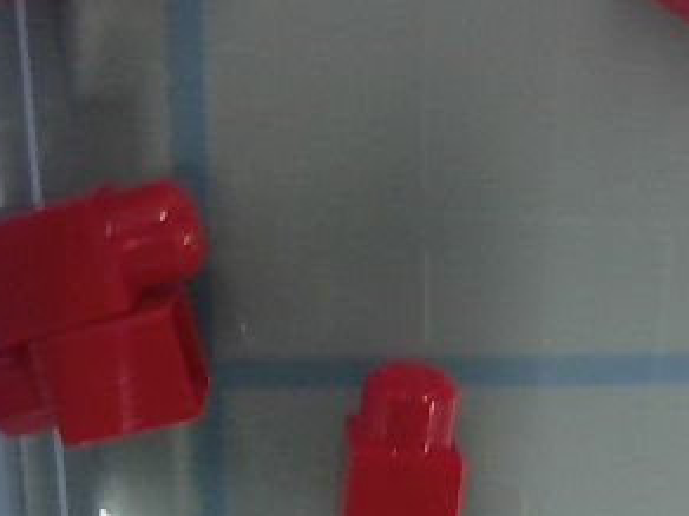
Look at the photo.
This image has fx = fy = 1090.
- How far back from the lens is point (591, 102) (m)? A rough figure will do. Just the number.
= 0.31
- Please report the distance between the lens and point (484, 147). (Unit: m) A rough figure will do. Just the number.
= 0.31
- distance from camera to point (600, 415) (m)? A rough figure will do. Just the number.
= 0.33
- Estimate the camera's range to point (175, 467). (Unit: m) A rough figure will do. Just the number.
= 0.32
- I'd like the distance from the camera to point (27, 462). (Unit: m) A rough figure will do. Just the number.
= 0.32
- Estimate the camera's range to point (480, 173). (Unit: m) A rough figure will do. Just the number.
= 0.31
